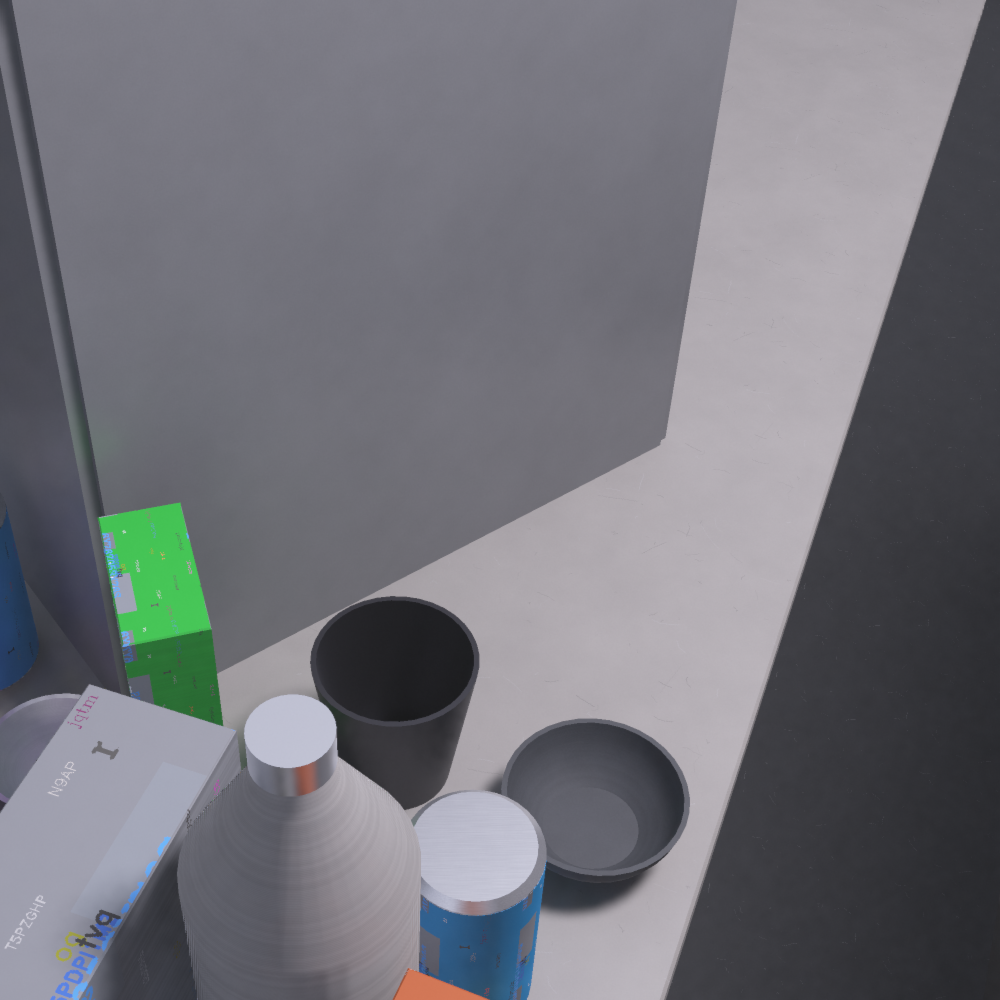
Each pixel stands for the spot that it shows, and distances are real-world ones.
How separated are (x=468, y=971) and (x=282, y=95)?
40.9 centimetres

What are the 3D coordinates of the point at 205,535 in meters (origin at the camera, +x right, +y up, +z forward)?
(-0.160, -0.019, 0.843)

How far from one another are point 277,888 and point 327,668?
1.037 feet

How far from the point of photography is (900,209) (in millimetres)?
1317

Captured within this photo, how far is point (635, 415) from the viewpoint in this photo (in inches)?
41.10

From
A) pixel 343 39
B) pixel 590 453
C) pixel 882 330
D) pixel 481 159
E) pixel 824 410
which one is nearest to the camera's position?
pixel 343 39

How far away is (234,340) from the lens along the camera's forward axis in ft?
2.53

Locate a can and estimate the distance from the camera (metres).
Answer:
[480, 892], 0.685 metres

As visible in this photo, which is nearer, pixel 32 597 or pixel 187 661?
pixel 187 661

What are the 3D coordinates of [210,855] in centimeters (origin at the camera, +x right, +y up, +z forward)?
(-10.0, -12.3, 53.8)

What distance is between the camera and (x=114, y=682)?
34.80 inches

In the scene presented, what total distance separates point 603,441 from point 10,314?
1.394 feet

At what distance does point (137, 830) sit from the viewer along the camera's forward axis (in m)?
0.59

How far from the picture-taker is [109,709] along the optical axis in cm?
63.5

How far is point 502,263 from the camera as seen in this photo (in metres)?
0.86

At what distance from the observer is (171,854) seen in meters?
0.60

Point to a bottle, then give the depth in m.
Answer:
[300, 872], 0.522 m

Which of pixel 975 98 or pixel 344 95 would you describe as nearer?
pixel 344 95

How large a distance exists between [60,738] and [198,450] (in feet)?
0.71
